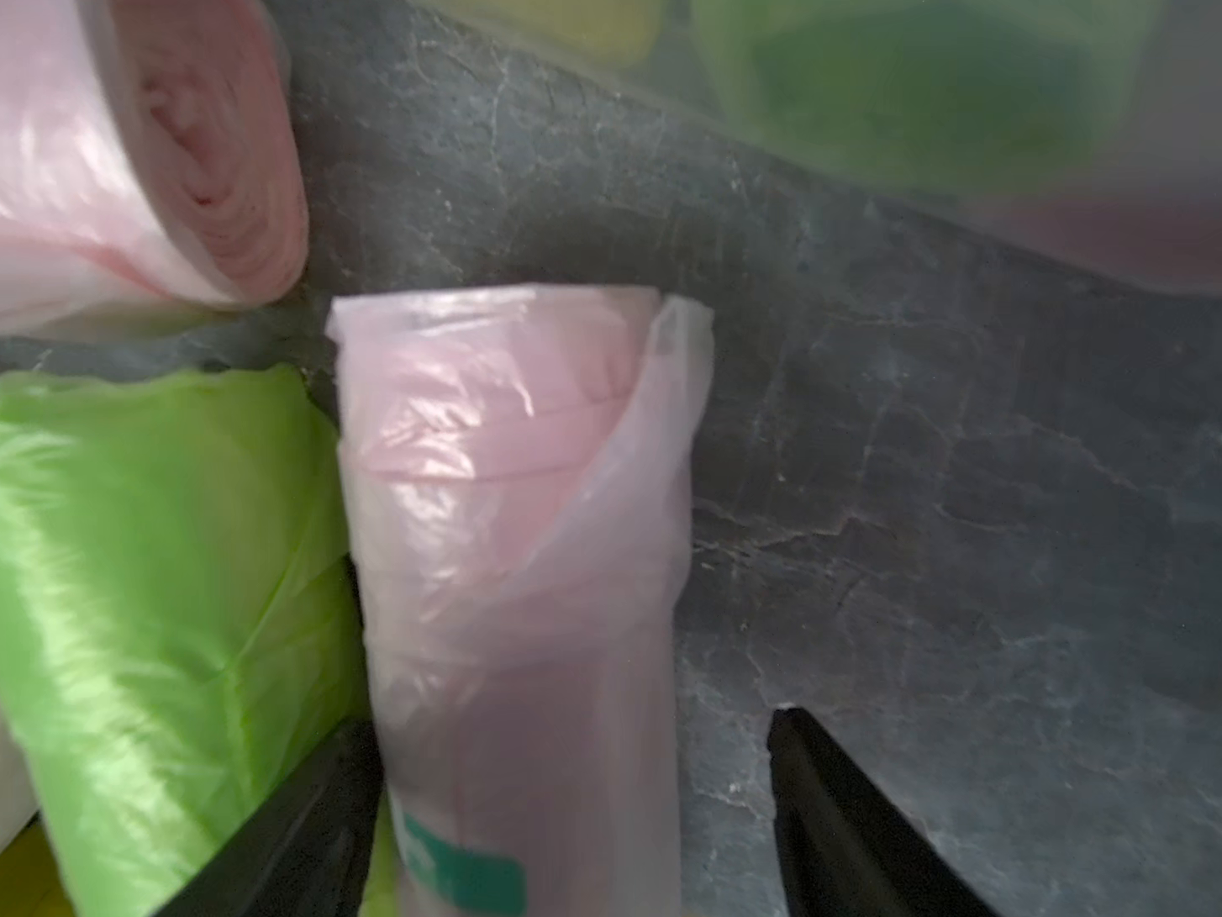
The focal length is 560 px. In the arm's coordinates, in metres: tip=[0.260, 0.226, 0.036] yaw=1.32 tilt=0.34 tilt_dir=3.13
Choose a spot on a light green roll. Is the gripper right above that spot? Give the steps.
Light green roll: pixel (146, 516)
Spot straight below the gripper: (572, 762)
Offset right in the picture ≈ -0.057 m
Offset up in the picture ≈ 0.043 m
Picture right, in the arm's axes = (cos(yaw), sin(yaw)) = (cos(1.32), sin(1.32)) = (0.248, 0.969)
Picture up, in the arm's axes = (-sin(yaw), cos(yaw)) = (-0.969, 0.248)
Move = offset right * picture right + offset up * picture up = -0.057 * (0.248, 0.969) + 0.043 * (-0.969, 0.248) = (-0.056, -0.045) m
Target = tip + move = (0.260, 0.226) + (-0.056, -0.045) = (0.204, 0.181) m
Distance to move = sqrt((-0.056)^2 + (-0.045)^2) = 0.072 m
Lined up (within 0.02 m)? 0.072 >= 0.02, so no
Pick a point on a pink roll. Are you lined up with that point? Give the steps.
Pink roll: pixel (34, 145)
Spot straight below the gripper: (572, 762)
Offset right in the picture ≈ -0.066 m
Offset up in the picture ≈ 0.087 m
Picture right, in the arm's axes = (cos(yaw), sin(yaw)) = (cos(1.32), sin(1.32)) = (0.248, 0.969)
Picture up, in the arm's axes = (-sin(yaw), cos(yaw)) = (-0.969, 0.248)
Move = offset right * picture right + offset up * picture up = -0.066 * (0.248, 0.969) + 0.087 * (-0.969, 0.248) = (-0.101, -0.042) m
Target = tip + move = (0.260, 0.226) + (-0.101, -0.042) = (0.159, 0.184) m
Distance to move = sqrt((-0.101)^2 + (-0.042)^2) = 0.109 m
Lined up (within 0.02 m)? 0.109 >= 0.02, so no
